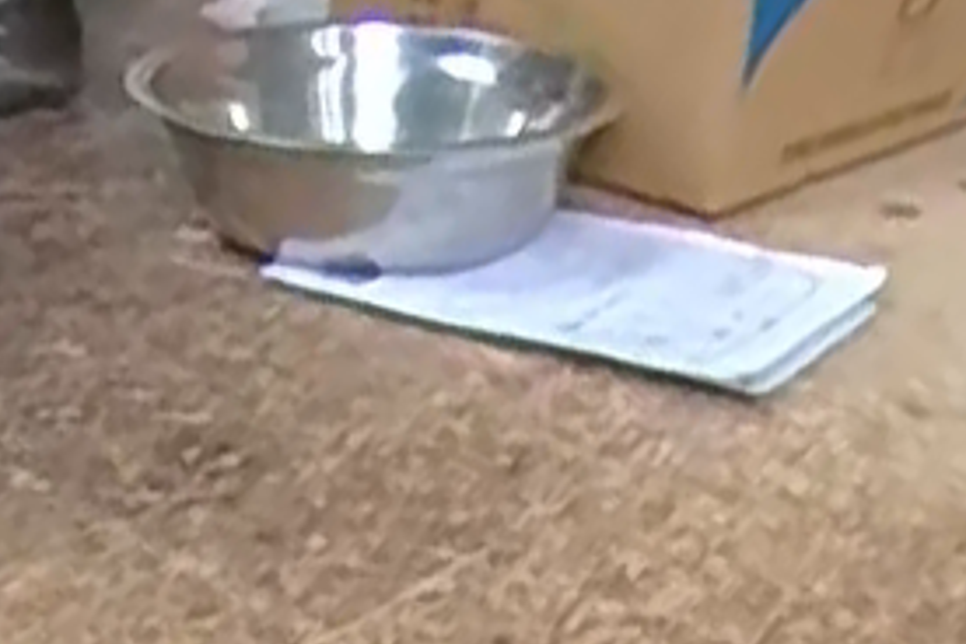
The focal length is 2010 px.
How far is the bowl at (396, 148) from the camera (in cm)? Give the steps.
Edge pixels: (131, 99), (609, 99)
Actual size ≈ 21.2 cm
Size in the image = 609 - 131 = 478 px
Distance = focal length × actual size / size in the image = 2010 × 21.2 / 478 = 89.1 cm
